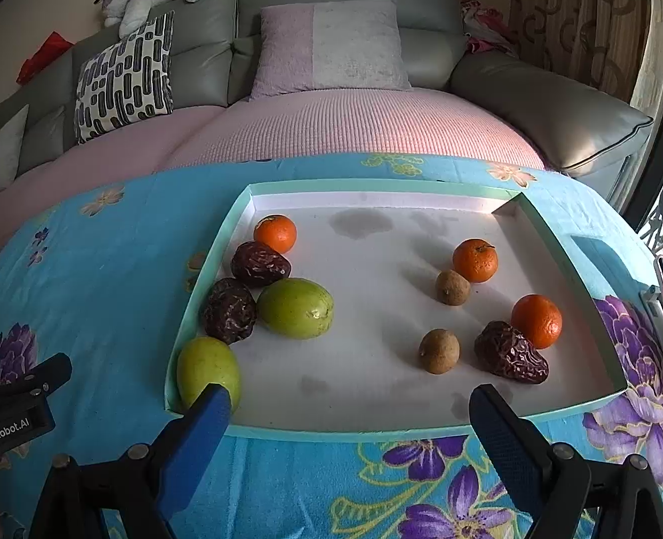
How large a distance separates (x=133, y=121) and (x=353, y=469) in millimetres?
1008

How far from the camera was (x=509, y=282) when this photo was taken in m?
0.227

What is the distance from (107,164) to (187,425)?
69.1cm

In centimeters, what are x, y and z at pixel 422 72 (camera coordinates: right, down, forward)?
(26.6, -61.8, 78.2)

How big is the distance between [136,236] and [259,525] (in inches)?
12.40

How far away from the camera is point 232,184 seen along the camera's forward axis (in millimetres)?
360

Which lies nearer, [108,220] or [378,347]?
[378,347]

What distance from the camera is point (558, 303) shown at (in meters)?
0.207

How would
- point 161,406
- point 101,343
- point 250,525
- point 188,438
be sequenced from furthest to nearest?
point 101,343, point 161,406, point 250,525, point 188,438

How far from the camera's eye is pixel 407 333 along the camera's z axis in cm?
19.8

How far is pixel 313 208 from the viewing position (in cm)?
30.8

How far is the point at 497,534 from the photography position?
0.100m

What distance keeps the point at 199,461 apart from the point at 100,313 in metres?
0.232

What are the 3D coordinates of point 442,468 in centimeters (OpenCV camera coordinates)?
(6.0, 10.8, 13.5)

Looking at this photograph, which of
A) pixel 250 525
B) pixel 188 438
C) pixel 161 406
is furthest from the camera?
pixel 161 406

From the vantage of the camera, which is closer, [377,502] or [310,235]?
[377,502]

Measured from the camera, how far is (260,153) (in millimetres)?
456

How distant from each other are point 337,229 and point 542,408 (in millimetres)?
224

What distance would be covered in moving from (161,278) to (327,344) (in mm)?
171

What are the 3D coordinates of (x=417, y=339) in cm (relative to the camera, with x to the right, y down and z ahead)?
(5.7, 4.6, 19.5)

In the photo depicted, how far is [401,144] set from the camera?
0.446 metres

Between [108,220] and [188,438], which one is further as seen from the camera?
[108,220]

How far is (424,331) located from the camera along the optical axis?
0.198m
